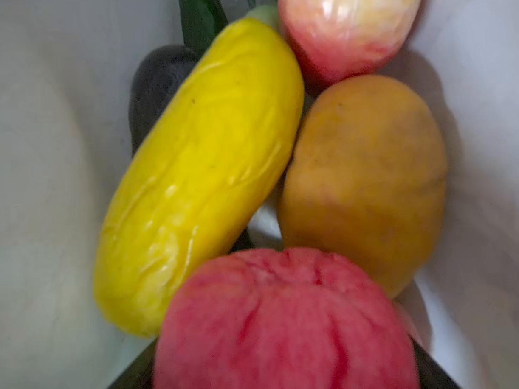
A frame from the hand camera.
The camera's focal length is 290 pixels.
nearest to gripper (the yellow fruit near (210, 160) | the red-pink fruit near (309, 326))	red-pink fruit
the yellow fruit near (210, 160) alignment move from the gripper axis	left: 1.9 cm; up: 5.7 cm
